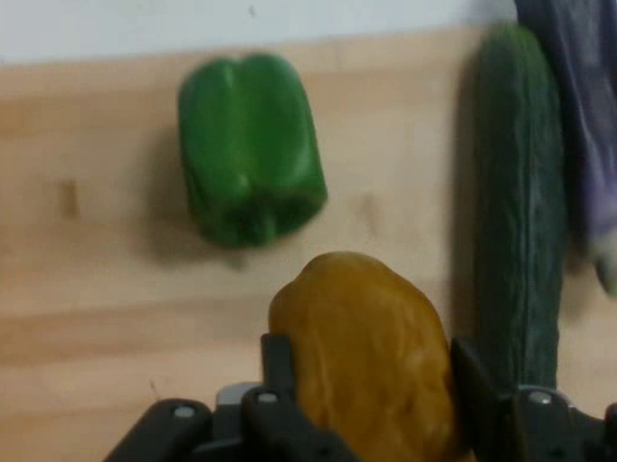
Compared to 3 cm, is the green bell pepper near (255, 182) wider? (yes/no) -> Yes.
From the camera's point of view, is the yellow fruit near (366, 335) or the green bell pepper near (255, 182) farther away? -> The green bell pepper.
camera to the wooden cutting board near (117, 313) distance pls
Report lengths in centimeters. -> 35.3 cm.
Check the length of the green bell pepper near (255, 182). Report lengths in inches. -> 3.4 in.
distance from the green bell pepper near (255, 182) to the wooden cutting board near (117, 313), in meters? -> 0.101 m.
